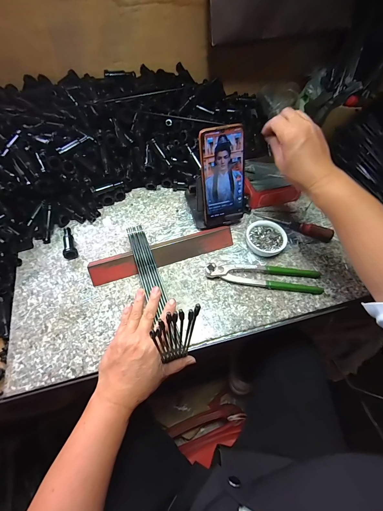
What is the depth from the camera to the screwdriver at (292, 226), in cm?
48.7
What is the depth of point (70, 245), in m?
0.44
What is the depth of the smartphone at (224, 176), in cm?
43.1
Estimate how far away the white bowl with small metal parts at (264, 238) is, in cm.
46.3
